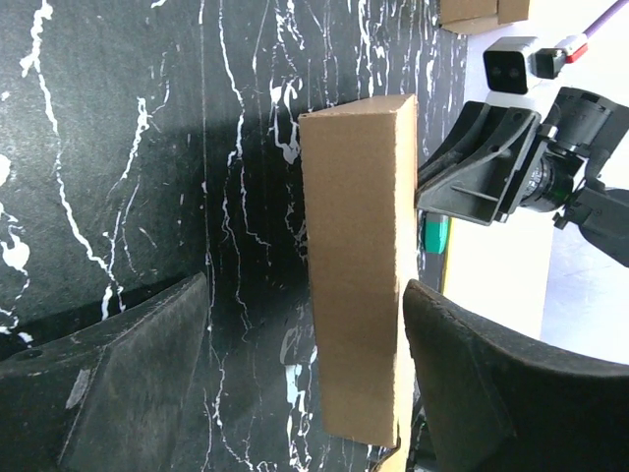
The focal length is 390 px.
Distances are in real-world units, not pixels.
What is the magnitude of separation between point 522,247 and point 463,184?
0.296 meters

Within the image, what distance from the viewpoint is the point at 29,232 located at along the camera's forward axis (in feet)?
0.329

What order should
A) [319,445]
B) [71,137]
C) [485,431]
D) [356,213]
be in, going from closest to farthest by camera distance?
[485,431]
[71,137]
[356,213]
[319,445]

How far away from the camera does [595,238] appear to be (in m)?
0.356

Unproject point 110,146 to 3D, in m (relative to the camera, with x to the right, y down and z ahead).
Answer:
(-0.060, -0.028, 0.117)

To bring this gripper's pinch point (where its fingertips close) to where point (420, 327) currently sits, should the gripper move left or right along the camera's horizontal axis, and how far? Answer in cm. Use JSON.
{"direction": "right", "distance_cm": 3.8}

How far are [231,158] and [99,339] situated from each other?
0.324ft

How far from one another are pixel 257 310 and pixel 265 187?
61 millimetres

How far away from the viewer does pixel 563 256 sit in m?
0.645

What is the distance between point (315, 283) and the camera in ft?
0.475

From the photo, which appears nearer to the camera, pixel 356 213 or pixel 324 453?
pixel 356 213

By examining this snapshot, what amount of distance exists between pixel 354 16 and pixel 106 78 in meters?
0.195

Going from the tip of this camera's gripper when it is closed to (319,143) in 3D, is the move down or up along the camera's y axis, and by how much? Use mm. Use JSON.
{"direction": "up", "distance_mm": 50}

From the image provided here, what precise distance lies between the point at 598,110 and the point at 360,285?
1.142 feet

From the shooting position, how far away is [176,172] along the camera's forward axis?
14.0cm

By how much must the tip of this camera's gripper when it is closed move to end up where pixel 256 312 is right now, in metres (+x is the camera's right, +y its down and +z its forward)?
(-0.023, 0.017, 0.041)

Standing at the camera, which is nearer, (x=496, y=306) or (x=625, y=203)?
(x=625, y=203)

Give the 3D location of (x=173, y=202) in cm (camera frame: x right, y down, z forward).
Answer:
(-4.9, -1.3, 14.0)

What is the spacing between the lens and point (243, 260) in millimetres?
178

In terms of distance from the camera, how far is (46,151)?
10.2cm

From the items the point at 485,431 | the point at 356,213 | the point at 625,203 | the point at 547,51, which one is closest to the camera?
the point at 485,431

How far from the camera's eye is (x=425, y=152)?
447mm

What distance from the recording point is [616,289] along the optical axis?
0.617 m

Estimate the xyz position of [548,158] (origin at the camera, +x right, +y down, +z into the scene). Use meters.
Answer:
(0.235, -0.078, 0.370)

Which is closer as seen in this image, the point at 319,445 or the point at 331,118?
the point at 331,118

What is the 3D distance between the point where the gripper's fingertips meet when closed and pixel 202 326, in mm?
41

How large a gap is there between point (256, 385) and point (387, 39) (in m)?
0.279
